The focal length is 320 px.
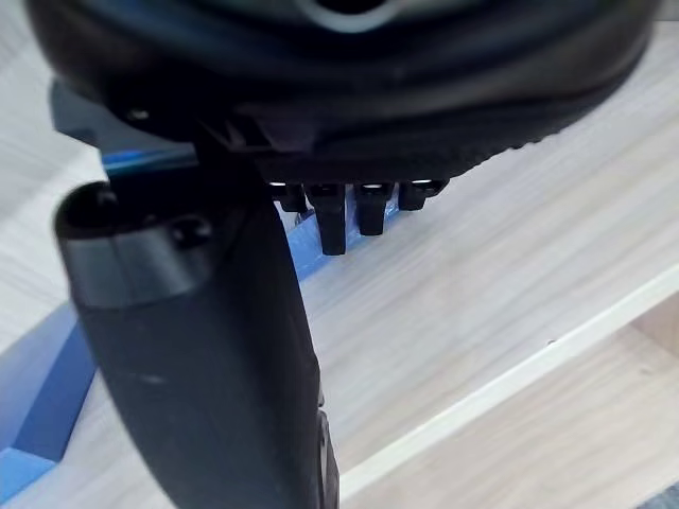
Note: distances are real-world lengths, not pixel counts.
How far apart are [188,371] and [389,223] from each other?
6.77 inches

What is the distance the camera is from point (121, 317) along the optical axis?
0.141ft

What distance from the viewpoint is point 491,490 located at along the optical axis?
0.401m

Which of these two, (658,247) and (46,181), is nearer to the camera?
(658,247)

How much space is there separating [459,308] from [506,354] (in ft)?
0.092

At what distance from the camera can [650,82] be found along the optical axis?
167 millimetres

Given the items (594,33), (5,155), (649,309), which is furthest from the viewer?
(5,155)

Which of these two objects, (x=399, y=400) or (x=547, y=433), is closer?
(x=399, y=400)

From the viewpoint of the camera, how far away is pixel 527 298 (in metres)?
0.131

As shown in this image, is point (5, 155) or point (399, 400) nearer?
point (399, 400)

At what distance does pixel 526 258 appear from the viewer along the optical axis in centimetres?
14.3

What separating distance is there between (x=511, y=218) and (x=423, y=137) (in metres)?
0.127

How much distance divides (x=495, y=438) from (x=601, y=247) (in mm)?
403

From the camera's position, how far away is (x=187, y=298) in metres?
0.043

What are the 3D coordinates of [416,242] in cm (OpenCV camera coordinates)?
(4.0, -0.9, 18.4)

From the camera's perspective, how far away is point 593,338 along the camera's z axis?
0.381 feet

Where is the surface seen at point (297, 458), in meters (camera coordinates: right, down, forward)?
(-0.009, 0.039, 0.062)

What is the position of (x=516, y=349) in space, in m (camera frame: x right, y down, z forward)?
(0.064, 0.034, 0.120)

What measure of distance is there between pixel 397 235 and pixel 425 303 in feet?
0.181

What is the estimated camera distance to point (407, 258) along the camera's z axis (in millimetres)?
180

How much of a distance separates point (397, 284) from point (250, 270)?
12.7 cm

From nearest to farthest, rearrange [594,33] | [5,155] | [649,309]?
[594,33] < [649,309] < [5,155]

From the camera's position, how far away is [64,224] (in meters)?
0.044
